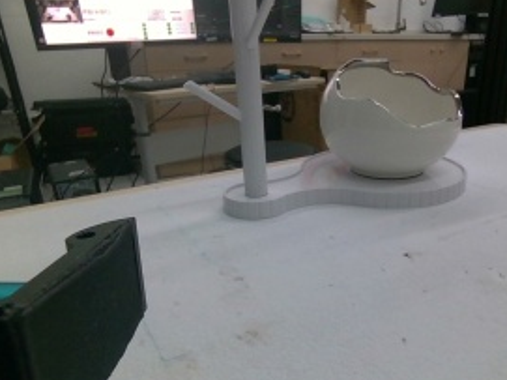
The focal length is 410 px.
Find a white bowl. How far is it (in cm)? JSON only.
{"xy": [390, 116], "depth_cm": 34.2}
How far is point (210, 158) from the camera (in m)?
2.004
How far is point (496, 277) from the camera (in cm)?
25.1
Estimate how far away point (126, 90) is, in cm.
143.3
